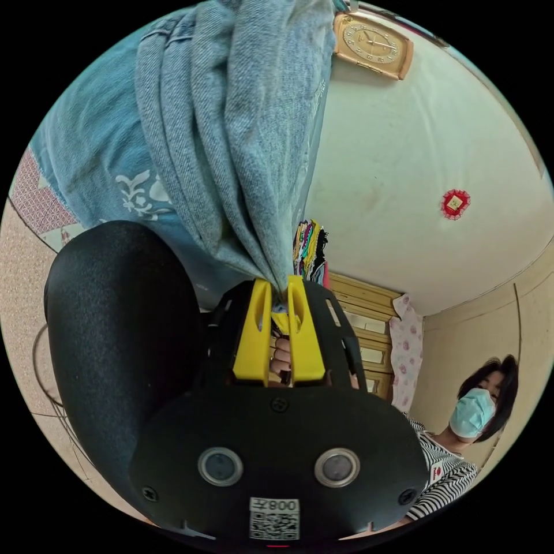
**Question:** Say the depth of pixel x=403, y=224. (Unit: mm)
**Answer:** Roughly 1396 millimetres

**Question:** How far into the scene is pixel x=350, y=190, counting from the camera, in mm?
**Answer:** Roughly 1328 millimetres

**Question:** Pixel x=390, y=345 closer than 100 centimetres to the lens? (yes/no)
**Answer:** No

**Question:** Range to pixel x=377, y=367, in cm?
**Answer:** Roughly 213.0 centimetres

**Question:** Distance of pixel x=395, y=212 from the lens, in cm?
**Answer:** Roughly 131.7 centimetres

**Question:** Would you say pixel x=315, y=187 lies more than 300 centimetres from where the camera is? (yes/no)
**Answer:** No

